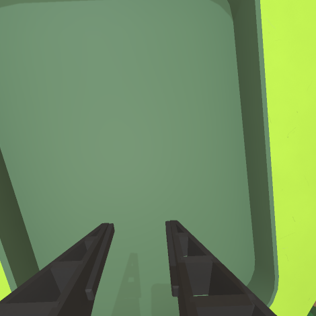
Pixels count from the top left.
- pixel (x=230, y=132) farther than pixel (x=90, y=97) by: 23mm
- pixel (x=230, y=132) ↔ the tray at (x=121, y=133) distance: 94mm
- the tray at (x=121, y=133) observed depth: 123mm
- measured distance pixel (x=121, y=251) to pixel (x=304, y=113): 217mm
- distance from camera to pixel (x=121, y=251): 131mm
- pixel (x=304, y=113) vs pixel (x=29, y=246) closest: pixel (x=29, y=246)
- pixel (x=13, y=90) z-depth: 108mm
